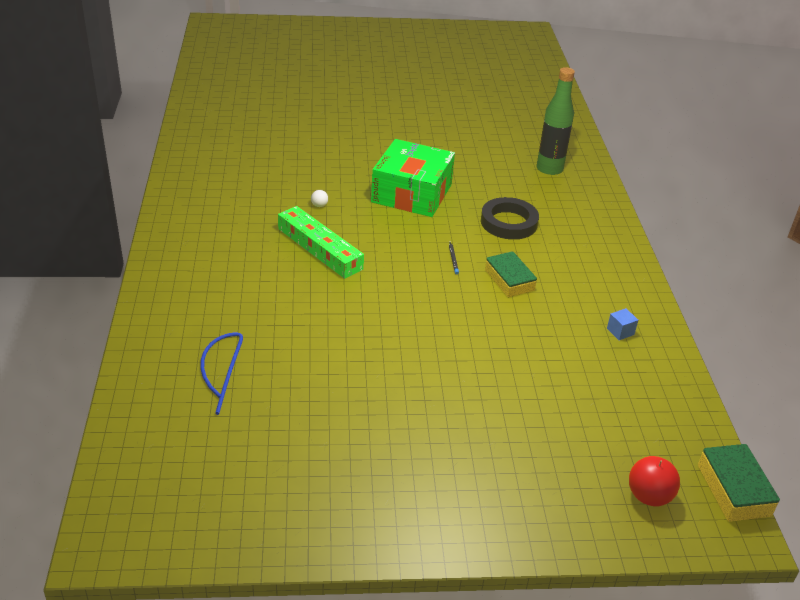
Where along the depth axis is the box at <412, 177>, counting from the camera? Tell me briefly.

Roughly 1.89 metres.

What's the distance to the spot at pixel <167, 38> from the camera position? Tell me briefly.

That's 4.13 metres.

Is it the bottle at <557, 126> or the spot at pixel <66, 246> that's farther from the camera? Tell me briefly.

The spot at pixel <66, 246> is further away.

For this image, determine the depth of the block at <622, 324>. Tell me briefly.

The block at <622, 324> sits about 1.65 metres away.

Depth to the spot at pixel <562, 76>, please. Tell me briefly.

Somewhere near 1.96 metres.

